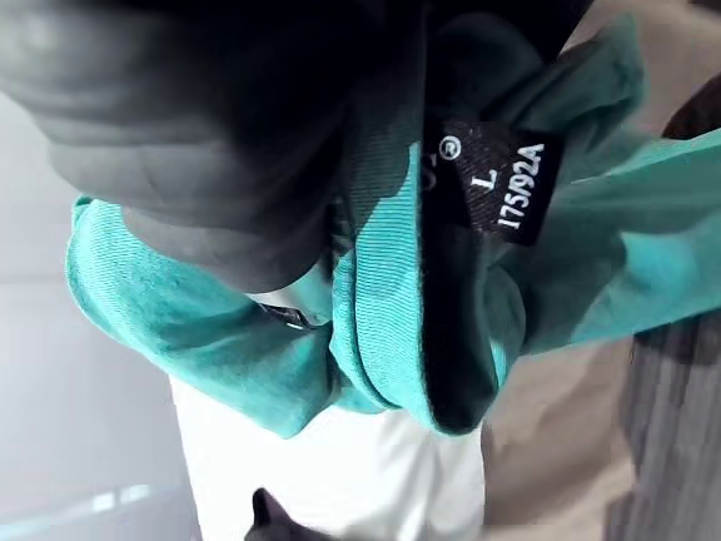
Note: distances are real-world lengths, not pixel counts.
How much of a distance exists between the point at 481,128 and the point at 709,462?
72.4 centimetres

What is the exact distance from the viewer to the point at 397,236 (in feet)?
0.238

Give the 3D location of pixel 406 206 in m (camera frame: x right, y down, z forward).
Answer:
(0.008, -0.012, 0.069)

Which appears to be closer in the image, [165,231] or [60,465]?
[165,231]

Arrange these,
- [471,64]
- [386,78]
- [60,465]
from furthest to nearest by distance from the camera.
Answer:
[60,465] → [471,64] → [386,78]

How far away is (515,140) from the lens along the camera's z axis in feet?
0.240

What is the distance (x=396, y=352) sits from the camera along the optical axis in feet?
0.297

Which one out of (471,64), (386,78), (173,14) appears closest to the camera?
(173,14)

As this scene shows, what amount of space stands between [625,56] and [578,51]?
0.42 inches

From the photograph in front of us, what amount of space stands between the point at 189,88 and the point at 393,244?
0.139ft

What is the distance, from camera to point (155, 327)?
88mm

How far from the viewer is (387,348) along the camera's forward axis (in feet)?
0.298

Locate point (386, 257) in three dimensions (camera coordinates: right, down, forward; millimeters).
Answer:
(5, -3, 76)

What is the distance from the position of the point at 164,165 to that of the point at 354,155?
30 mm

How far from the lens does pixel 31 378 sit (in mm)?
841

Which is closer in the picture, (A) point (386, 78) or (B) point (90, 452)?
(A) point (386, 78)

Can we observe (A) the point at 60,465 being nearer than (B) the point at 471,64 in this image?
No

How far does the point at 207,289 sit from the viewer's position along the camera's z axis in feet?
0.279

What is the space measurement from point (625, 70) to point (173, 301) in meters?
0.118

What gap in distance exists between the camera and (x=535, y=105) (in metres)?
0.090

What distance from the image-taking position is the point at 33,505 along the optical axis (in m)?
0.860

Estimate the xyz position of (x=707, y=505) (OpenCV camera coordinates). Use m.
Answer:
(0.506, 0.342, 0.528)

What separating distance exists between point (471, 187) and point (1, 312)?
1091 millimetres
